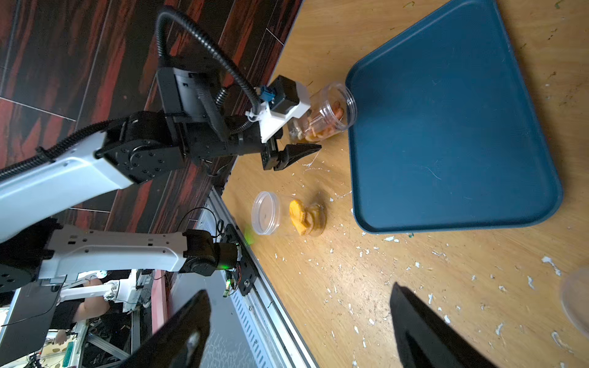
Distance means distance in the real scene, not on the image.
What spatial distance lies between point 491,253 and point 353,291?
181 millimetres

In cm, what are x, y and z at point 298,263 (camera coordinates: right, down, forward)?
(0.1, 15.3, 41.5)

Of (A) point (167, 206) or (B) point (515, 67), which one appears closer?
(B) point (515, 67)

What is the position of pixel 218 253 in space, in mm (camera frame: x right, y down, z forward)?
(-195, 162, 506)

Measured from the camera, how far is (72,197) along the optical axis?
0.26 meters

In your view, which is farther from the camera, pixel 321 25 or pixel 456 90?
pixel 321 25

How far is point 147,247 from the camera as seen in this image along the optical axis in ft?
1.28

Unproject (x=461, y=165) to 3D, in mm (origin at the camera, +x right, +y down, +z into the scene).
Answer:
(205, -20, 259)

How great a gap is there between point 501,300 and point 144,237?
54.3 centimetres

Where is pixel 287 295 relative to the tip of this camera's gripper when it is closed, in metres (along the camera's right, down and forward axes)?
(-0.022, 0.163, 0.322)

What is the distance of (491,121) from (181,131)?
1.249 feet

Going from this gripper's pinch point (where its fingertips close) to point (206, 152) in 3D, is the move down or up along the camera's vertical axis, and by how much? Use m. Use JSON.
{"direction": "up", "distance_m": 0.090}

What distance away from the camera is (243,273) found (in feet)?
1.69

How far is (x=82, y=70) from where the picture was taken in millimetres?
477

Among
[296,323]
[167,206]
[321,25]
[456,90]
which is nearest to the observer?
[456,90]

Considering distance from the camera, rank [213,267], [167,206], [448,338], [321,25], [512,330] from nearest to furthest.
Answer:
[448,338]
[512,330]
[213,267]
[321,25]
[167,206]

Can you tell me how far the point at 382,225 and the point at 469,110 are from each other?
0.591 feet

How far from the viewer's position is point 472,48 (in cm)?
27.7

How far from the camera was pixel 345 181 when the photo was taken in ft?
1.24

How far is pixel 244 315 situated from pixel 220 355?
137mm

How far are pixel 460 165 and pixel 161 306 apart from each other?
1.03 metres

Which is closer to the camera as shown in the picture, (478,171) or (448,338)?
(448,338)

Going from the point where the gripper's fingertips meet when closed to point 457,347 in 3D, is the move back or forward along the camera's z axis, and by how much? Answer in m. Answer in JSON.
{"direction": "back", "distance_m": 0.031}

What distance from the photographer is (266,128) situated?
0.28 meters

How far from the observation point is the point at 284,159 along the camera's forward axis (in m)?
0.32

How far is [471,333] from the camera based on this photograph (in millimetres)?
225

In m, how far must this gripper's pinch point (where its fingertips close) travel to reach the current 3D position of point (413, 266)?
0.24
